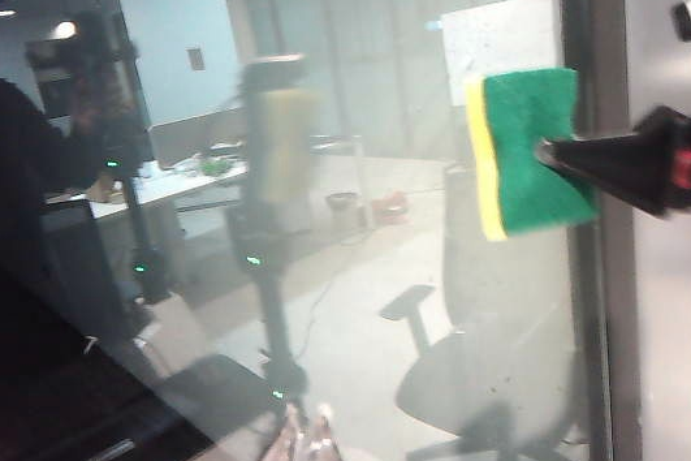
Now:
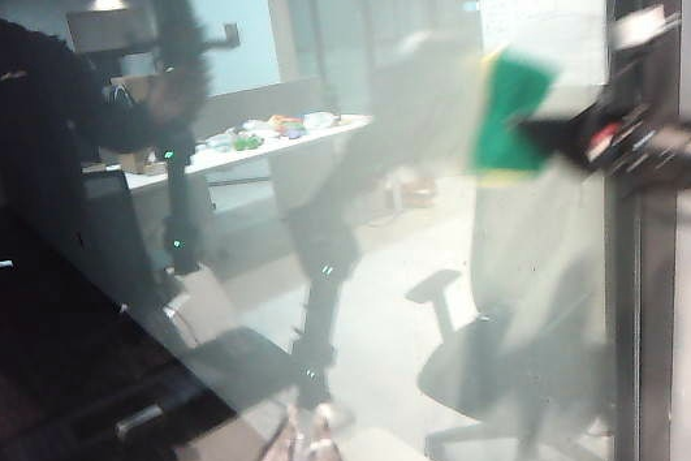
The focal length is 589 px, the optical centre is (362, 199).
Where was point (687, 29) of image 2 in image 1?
[639, 42]
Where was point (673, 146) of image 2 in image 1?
moved
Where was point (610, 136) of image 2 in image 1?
moved
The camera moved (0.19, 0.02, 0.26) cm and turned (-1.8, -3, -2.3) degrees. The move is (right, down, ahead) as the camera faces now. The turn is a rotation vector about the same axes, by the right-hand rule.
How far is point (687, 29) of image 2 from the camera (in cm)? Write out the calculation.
In image 1: (639, 42)
Lens distortion: small
Corrected for the turn = (639, 42) rotated by (1.8, 3, 2.3) degrees = (687, 30)
Shift in y = 30 - 29 = 1 px, too small to triangulate
Depth ≈ 63.8 cm
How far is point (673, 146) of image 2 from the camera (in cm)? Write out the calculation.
In image 1: it moved, so can't triangulate
Depth ≈ 43.1 cm
